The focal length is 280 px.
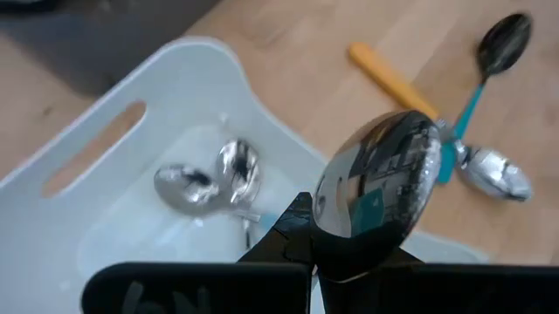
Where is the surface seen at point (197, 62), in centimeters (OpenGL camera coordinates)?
(-3.9, 4.5, -13.2)

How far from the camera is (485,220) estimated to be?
23.2 centimetres

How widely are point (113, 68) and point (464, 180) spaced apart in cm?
28.0

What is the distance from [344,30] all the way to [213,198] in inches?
7.40

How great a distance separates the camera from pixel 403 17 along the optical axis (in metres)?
0.274

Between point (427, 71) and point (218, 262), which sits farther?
point (427, 71)

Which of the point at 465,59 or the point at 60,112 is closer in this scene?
the point at 60,112

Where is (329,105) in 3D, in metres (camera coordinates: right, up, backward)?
(0.039, 0.043, -0.227)

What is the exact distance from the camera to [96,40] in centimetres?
18.5

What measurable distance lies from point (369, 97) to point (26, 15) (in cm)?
25.0

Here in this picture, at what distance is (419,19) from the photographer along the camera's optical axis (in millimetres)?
279

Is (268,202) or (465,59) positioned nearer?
(268,202)

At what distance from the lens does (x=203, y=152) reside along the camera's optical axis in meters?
0.180

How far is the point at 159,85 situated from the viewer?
127mm

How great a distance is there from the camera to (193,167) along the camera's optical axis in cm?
17.6

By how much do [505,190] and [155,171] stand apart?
264mm

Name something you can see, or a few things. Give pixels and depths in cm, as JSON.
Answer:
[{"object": "silver-bowled spoon", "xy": [376, 188], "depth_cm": 6.1}]

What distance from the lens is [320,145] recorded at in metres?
0.215
